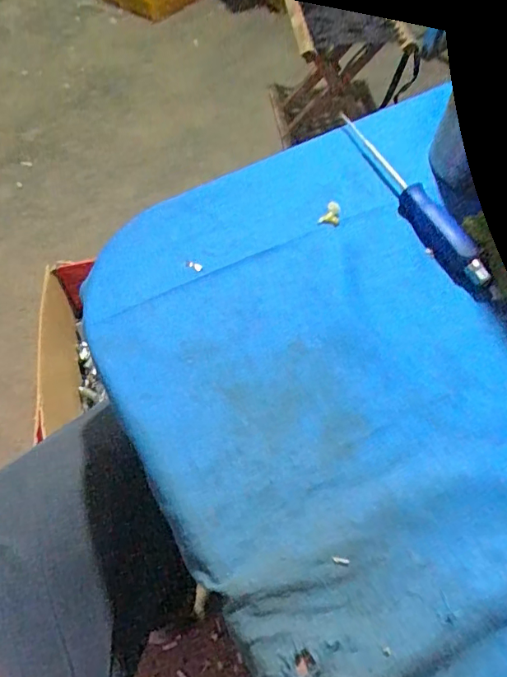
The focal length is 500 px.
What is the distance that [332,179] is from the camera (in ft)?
1.28

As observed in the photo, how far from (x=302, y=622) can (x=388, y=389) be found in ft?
0.44

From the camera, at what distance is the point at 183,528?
25.9 cm

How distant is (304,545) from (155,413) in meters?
0.11

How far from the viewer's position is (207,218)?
365 millimetres

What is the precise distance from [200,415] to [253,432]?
3.2 cm

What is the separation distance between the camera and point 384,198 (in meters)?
0.38

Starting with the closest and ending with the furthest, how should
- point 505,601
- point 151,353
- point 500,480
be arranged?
point 505,601 < point 500,480 < point 151,353

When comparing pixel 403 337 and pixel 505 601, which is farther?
pixel 403 337

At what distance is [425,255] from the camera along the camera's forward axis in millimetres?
353

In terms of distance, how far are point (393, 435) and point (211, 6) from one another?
1.95 m

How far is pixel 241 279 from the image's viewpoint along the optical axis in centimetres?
34.2

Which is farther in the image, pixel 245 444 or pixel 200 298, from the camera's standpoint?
pixel 200 298

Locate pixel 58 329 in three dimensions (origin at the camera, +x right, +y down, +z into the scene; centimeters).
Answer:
(-35.4, -1.7, 90.3)

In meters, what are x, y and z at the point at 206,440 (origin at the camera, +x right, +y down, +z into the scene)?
(-0.027, 0.057, 0.282)

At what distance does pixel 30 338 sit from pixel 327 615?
0.96 metres

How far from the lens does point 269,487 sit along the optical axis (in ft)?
0.88

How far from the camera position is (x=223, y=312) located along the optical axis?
1.077 ft

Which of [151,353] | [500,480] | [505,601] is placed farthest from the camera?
[151,353]

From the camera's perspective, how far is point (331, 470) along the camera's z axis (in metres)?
0.27

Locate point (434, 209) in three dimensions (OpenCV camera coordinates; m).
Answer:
(0.129, -0.092, 0.357)

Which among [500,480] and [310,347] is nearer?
[500,480]

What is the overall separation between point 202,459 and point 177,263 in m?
0.14
